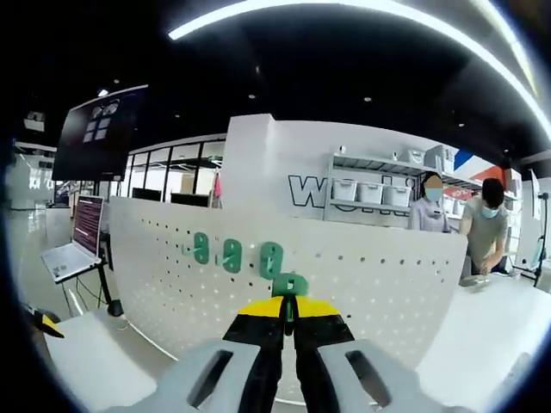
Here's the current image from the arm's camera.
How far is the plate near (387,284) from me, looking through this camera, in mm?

183mm from the camera.

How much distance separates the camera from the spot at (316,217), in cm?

It's 267.2cm away.

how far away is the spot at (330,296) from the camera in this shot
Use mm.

It's 197mm away.

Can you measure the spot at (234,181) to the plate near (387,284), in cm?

They're about 276.8cm apart.

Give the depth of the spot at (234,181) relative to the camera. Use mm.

Estimated at 2732mm.

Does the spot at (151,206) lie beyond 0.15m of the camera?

Yes.

